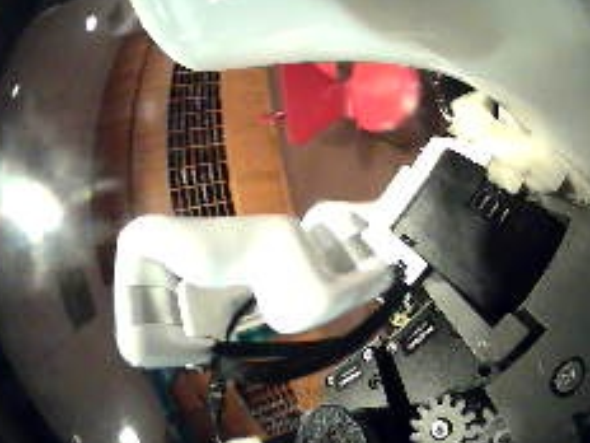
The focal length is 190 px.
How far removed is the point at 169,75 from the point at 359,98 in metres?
3.356

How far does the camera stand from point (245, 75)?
2860 mm

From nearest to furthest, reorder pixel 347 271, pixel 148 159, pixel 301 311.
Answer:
pixel 301 311 < pixel 347 271 < pixel 148 159

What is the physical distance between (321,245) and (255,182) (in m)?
2.881

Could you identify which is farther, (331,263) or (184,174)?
(184,174)

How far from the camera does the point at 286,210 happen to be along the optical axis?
3207mm

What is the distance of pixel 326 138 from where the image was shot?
6.557 ft

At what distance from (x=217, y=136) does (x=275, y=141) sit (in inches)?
37.61

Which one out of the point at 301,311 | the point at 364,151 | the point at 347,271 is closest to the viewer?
the point at 301,311

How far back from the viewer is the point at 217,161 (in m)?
2.886

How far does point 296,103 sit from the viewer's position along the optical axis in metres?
0.829

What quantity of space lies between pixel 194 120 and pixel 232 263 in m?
3.326

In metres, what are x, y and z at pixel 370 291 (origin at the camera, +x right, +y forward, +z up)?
(0.090, 0.222, -0.088)

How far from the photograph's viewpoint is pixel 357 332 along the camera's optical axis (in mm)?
230

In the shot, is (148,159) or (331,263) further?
(148,159)

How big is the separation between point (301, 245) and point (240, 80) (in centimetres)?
371.4

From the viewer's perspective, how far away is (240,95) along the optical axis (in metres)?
2.847

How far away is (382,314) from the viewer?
10.34 inches

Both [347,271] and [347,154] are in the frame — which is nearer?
[347,271]

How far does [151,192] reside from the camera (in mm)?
2458

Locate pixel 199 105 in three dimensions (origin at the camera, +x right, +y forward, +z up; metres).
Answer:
(-1.604, 2.686, 1.814)

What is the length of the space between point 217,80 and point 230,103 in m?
0.582

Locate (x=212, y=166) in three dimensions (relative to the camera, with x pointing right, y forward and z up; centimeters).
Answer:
(-129.6, 285.9, 82.0)
